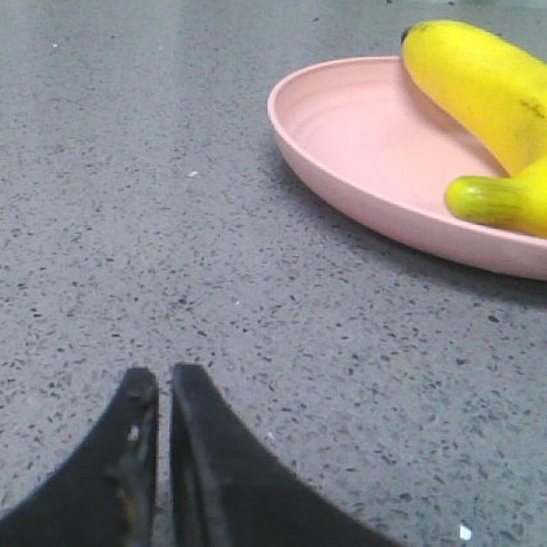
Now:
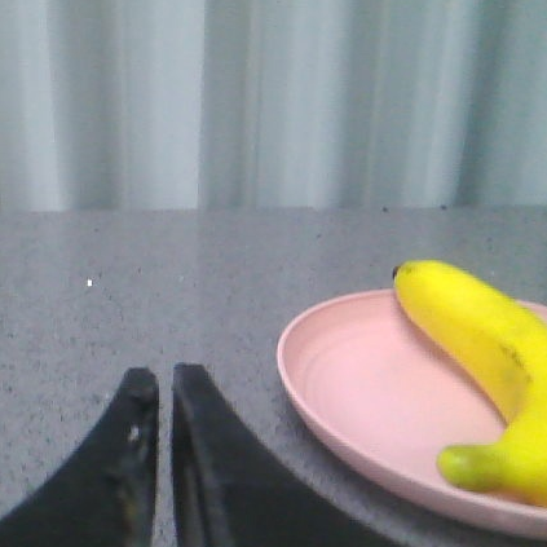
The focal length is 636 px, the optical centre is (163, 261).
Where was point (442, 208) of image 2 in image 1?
[450, 4]
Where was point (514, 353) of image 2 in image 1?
[535, 105]
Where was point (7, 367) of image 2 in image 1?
out of view
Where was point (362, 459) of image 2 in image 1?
[358, 197]
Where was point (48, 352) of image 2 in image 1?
[6, 102]
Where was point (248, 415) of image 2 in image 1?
[230, 170]
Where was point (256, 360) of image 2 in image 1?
[241, 123]
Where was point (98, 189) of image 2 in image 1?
out of view
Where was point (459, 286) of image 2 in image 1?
[480, 40]
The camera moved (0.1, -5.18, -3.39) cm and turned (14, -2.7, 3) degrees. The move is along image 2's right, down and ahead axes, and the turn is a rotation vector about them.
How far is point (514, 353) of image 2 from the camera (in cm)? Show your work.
In image 1: (535, 105)
Lens distortion: small
Corrected for the turn = (535, 105) rotated by (-14, 2.7, -3) degrees = (559, 242)
Disparity in y = 242 - 353 = -111 px
Pixels from centre = 242 - 261 = -19 px
Depth = (focal length × move down - pixels from centre × move ahead) / disparity = (636 × (-5.18) - (-19) × (-3.39)) / (-111) = (-3294.48 - 64.41) / (-111) = -3358.89 / (-111) = 30.3 cm
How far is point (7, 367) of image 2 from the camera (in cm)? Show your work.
In image 1: out of view, so can't triangulate
Depth by eye ≈ 37.8 cm
